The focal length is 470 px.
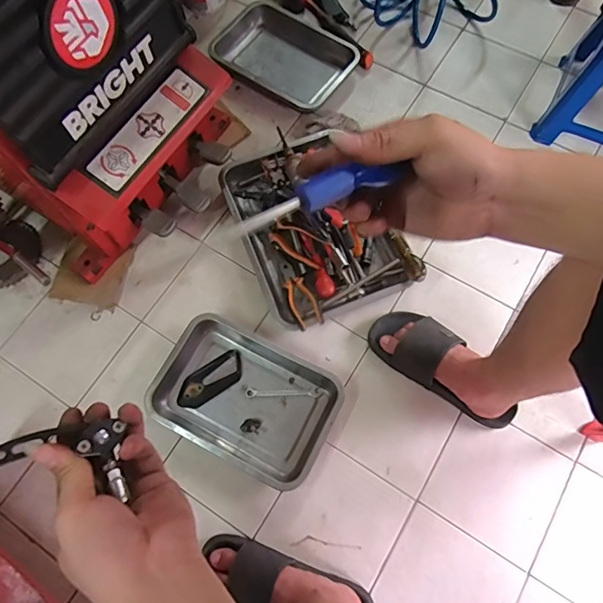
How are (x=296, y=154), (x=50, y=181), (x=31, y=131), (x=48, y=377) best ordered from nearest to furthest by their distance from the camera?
(x=31, y=131) < (x=50, y=181) < (x=48, y=377) < (x=296, y=154)

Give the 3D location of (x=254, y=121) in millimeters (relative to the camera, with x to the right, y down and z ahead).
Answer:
(-107, -415, 1075)

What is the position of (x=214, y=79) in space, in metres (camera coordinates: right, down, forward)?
(-0.152, -0.386, 0.812)

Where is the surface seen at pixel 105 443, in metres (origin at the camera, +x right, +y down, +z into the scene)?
(-0.136, 0.099, 0.324)

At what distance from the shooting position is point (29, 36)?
543mm

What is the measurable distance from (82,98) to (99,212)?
0.545 ft

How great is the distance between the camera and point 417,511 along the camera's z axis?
0.790 meters

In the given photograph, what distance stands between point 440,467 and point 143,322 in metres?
0.618

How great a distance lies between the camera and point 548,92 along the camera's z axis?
1082 millimetres

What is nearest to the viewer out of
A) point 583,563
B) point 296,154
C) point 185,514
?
point 185,514

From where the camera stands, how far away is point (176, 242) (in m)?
0.974

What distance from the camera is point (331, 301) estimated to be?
86.4cm

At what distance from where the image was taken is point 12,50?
53.5 centimetres

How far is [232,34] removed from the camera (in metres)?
1.172

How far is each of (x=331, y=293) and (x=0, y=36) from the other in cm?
60.5

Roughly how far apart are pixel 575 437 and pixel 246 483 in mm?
582

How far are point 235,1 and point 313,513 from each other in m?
1.227

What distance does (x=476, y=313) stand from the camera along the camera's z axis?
2.969 feet

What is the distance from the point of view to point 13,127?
1.922 feet

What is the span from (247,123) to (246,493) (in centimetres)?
78.8

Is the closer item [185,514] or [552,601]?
[185,514]

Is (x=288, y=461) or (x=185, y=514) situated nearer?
(x=185, y=514)

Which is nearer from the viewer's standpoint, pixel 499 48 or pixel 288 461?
pixel 288 461
